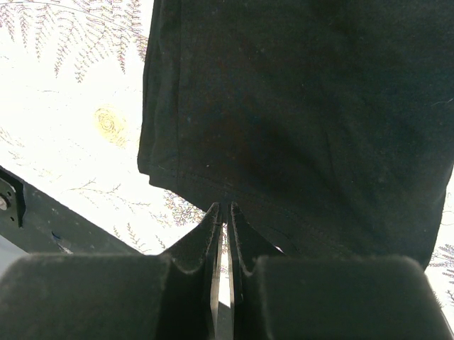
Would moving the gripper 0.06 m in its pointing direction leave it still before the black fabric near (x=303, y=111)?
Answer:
no
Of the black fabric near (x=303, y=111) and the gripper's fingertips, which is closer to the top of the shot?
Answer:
the black fabric near (x=303, y=111)
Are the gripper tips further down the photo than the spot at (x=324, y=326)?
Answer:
no
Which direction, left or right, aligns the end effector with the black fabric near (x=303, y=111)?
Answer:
right
